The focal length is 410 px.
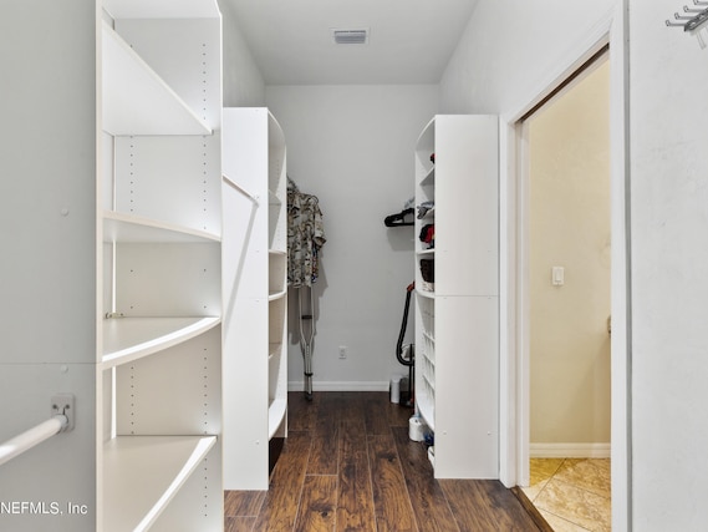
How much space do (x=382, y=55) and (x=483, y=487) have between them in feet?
10.1

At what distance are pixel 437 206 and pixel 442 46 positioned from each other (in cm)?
164

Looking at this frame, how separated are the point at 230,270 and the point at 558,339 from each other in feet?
6.33

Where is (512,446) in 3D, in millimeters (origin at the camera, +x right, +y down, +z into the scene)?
(823, 940, 2156)

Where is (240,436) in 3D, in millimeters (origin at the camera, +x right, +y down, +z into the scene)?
(-591, 887, 2135)

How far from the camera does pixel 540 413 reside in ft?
8.15

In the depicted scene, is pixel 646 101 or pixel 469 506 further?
pixel 469 506

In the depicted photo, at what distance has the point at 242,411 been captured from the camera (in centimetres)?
214

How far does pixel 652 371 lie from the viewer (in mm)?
1156

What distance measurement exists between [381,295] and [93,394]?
3.16 metres

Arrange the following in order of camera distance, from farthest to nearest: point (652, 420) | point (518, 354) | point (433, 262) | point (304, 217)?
point (304, 217), point (433, 262), point (518, 354), point (652, 420)

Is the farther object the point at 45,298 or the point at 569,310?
the point at 569,310

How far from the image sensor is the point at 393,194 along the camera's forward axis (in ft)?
12.4

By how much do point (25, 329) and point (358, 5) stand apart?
2698 millimetres

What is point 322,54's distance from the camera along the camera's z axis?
3.23 m

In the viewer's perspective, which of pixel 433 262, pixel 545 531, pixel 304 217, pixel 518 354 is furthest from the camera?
pixel 304 217

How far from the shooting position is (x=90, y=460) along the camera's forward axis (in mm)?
706

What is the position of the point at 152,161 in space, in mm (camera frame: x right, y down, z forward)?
(-656, -340, 1329)

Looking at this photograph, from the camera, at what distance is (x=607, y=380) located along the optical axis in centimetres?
248

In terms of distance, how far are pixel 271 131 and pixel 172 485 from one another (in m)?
1.96

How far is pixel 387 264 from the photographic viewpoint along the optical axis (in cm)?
379

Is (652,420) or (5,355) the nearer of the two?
(5,355)

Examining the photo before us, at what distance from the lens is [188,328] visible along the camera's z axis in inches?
43.9
